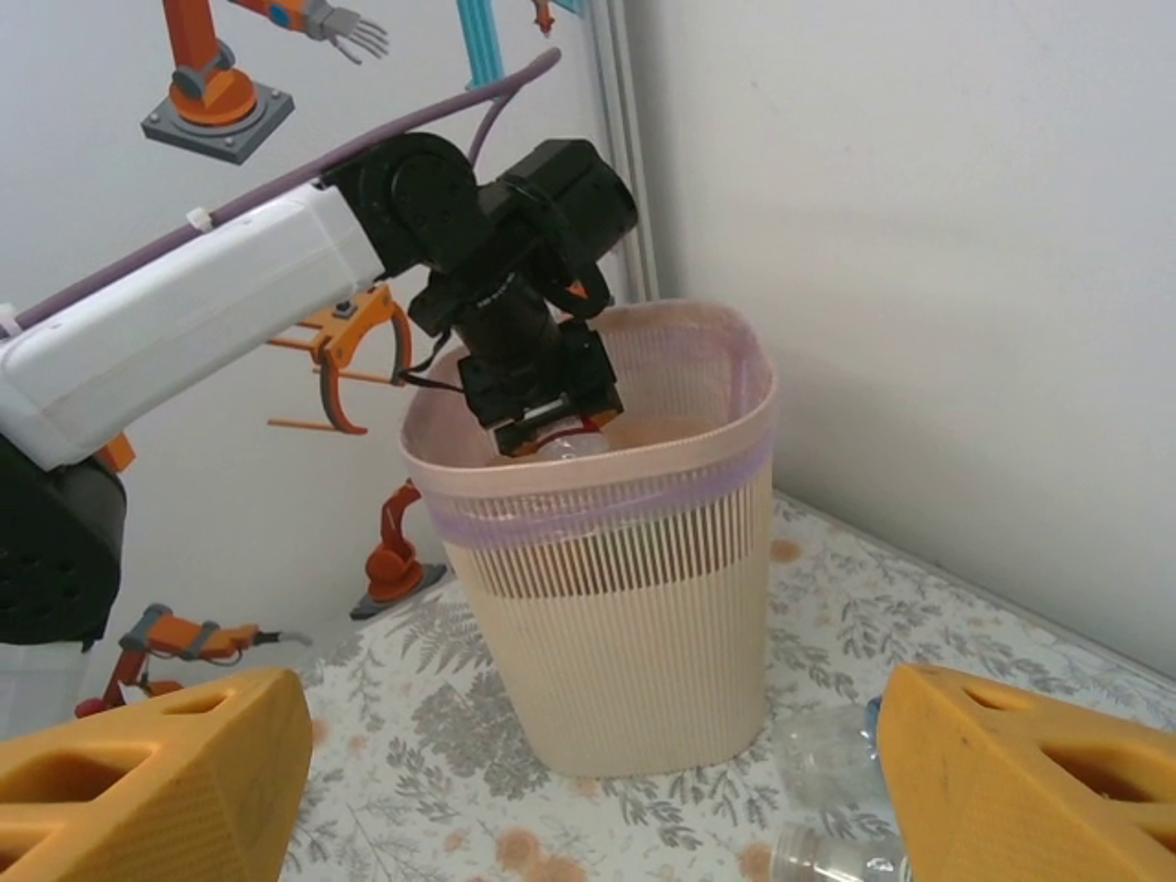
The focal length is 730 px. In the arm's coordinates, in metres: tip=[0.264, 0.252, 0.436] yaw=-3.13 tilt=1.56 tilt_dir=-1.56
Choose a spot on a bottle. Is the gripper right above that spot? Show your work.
Bottle: pixel (805, 855)
Spot straight below the gripper: below the image
Error right in the image ~ 0.077 m
Error up in the image ~ 0.210 m
Image right, in the arm's axes = (cos(yaw), sin(yaw)) = (cos(-3.13), sin(-3.13)) = (-1.000, -0.012)
Image up, in the arm's axes = (-sin(yaw), cos(yaw)) = (0.012, -1.000)
Move = error right * image right + error up * image up = 0.077 * (-1.000, -0.012) + 0.210 * (0.012, -1.000) = (-0.074, -0.211) m
New position = tip + move = (0.264, 0.252) + (-0.074, -0.211) = (0.190, 0.041) m
Length of the move = sqrt((-0.074)**2 + (-0.211)**2) = 0.224 m
Lined up (within 0.02 m)? 0.224 >= 0.02, so no
